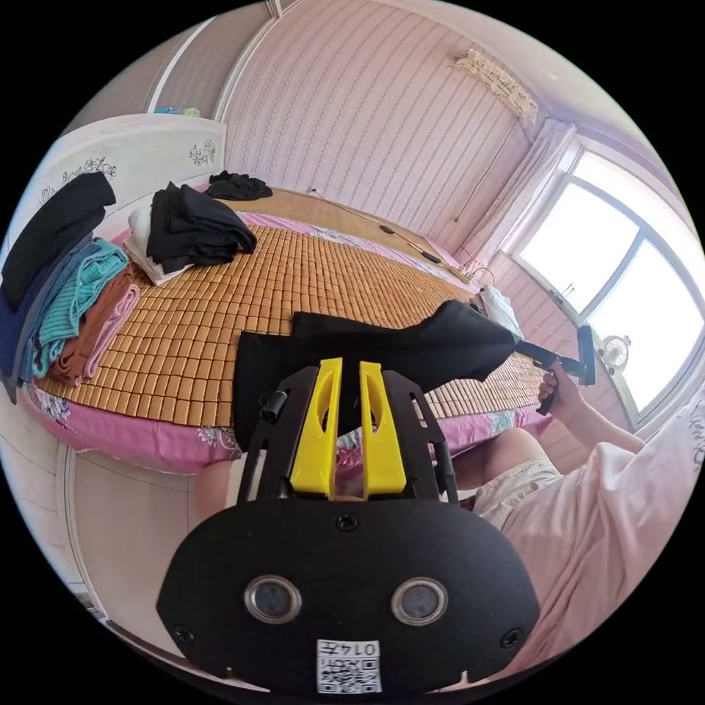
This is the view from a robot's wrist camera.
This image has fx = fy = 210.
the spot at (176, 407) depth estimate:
25.2 cm
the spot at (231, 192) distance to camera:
89.4 cm
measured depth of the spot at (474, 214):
178.7 cm
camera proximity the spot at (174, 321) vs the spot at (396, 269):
the spot at (174, 321)
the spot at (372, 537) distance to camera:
4.2 cm
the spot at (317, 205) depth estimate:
130.2 cm
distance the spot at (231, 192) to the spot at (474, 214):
241.8 cm
